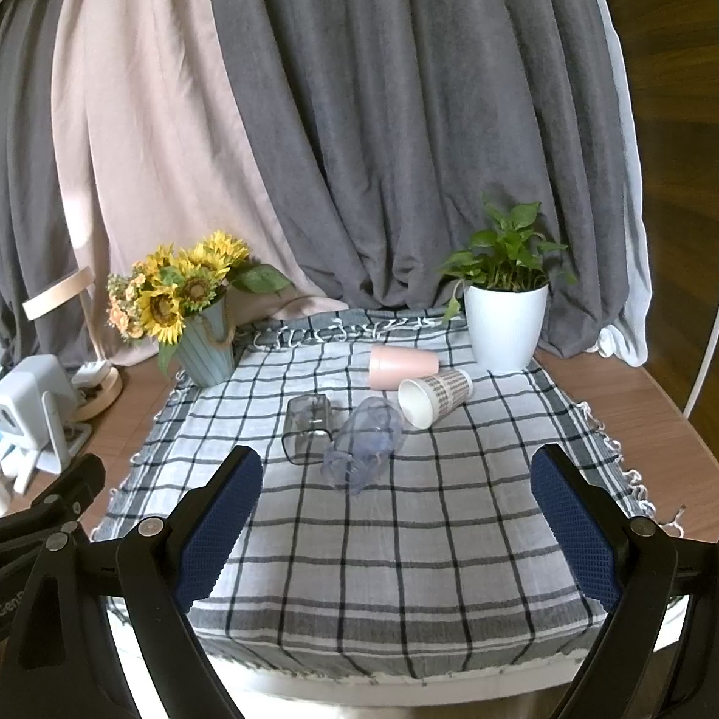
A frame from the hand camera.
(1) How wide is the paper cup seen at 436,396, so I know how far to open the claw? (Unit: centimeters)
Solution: 5.8 centimeters
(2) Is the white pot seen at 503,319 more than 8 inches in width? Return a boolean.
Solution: False
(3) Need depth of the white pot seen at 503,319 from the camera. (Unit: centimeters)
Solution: 54.9 centimeters
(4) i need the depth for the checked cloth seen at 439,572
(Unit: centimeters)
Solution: 32.5 centimeters
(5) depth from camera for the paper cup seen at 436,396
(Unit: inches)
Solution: 19.3 inches
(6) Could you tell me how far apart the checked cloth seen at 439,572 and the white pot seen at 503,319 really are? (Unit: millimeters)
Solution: 368 millimeters
